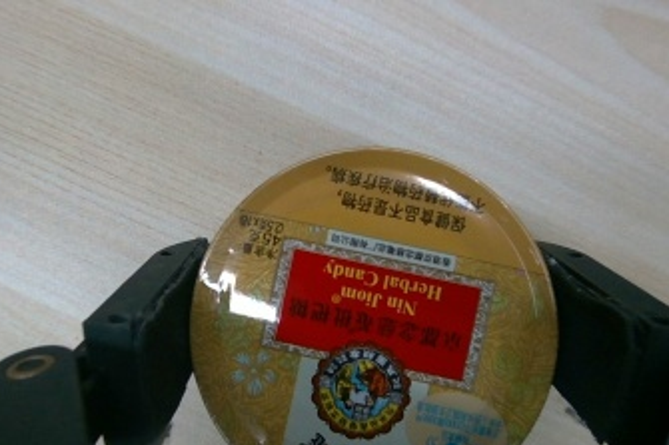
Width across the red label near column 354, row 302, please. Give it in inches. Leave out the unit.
0.5
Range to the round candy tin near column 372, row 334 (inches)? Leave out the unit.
2.6
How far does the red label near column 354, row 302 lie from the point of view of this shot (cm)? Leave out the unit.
6.7
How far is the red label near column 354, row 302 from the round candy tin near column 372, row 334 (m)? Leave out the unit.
0.006
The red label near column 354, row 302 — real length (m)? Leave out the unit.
0.029
